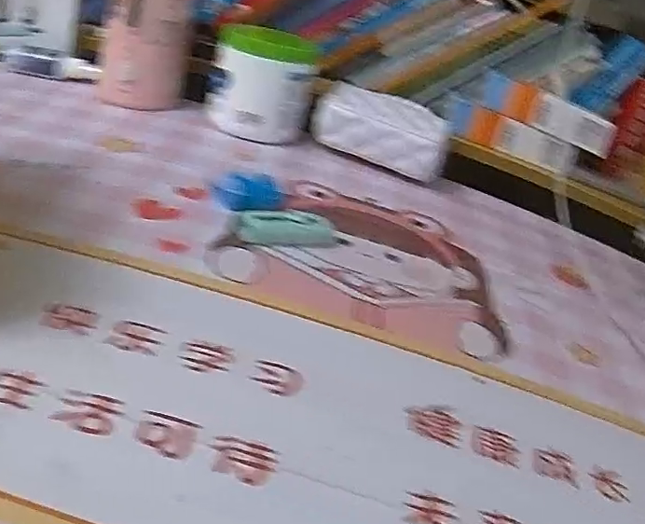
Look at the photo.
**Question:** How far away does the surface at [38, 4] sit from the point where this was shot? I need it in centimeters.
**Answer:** About 87.8 cm.

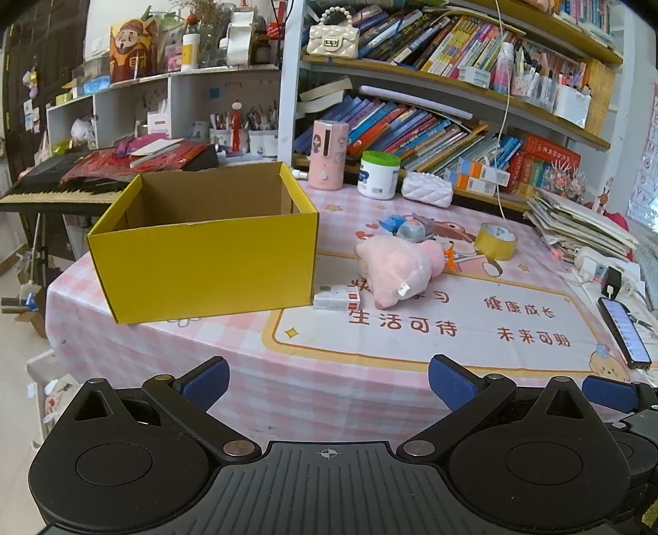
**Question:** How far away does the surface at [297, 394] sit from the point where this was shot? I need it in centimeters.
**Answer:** About 31.1 cm.

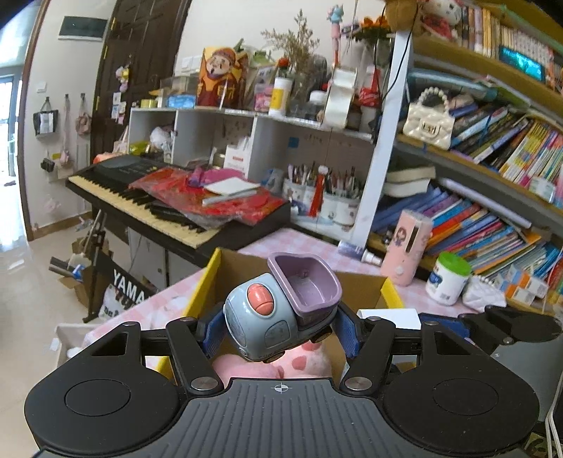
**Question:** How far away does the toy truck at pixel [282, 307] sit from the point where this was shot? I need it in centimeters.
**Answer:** About 10.9 cm.

